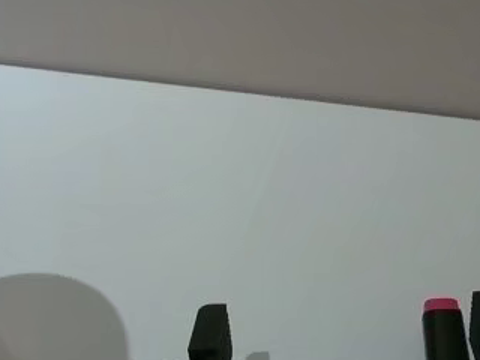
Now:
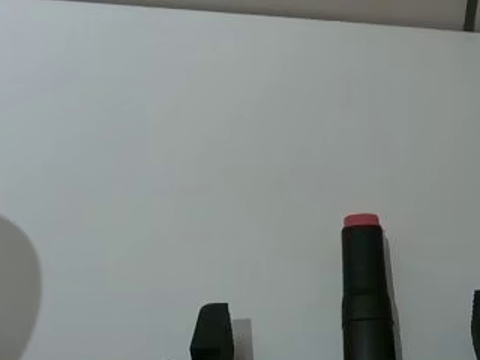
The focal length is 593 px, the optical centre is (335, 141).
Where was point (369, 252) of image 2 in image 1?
[450, 336]
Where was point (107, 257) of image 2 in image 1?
[187, 330]
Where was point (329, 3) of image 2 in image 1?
[394, 94]
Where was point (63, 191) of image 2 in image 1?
[144, 263]
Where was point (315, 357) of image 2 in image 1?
out of view
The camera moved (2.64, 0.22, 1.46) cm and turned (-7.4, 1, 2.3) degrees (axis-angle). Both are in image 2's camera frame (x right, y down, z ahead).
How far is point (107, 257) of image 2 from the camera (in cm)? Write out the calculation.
Match in image 1: (187, 330)
Lens distortion: small
Without the rotation = (187, 330) rotated by (7.4, -1, -2.3) degrees = (187, 255)
Shift in x = 187 - 107 = 80 px
Pixels from centre = 187 - 335 = -148 px
Depth = (focal length * move right - pixels from centre * move ahead) / shift = (593 * 2.64 - (-148) * 1.46) / 80 = (1565.52 - (-216.08)) / 80 = 1781.6 / 80 = 22.3 cm
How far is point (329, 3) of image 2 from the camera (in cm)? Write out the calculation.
Match in image 1: (394, 94)
Lens distortion: small
Without the rotation = (394, 94) rotated by (7.4, -1, -2.3) degrees = (381, 14)
Shift in x = 381 - 329 = 52 px
Pixels from centre = 381 - 335 = 46 px
Depth = (focal length * move right - pixels from centre * move ahead) / shift = (593 * 2.64 - 46 * 1.46) / 52 = (1565.52 - 67.16) / 52 = 1498.36 / 52 = 28.8 cm
